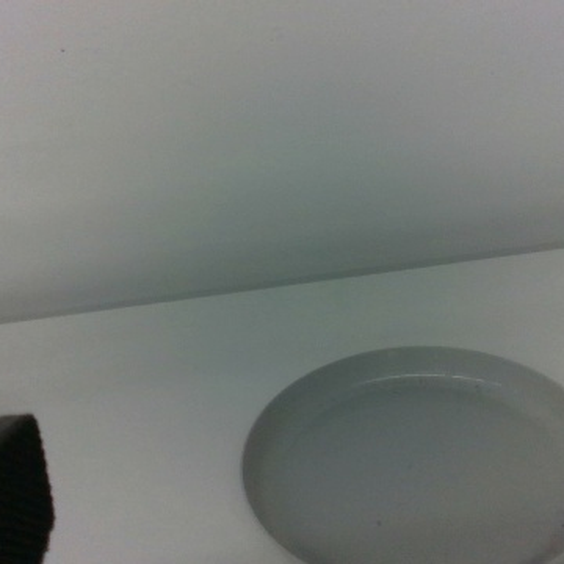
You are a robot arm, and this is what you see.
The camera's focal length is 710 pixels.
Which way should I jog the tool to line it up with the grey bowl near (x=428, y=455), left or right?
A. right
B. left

A

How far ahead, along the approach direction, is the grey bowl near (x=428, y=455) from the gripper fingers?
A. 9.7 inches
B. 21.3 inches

A

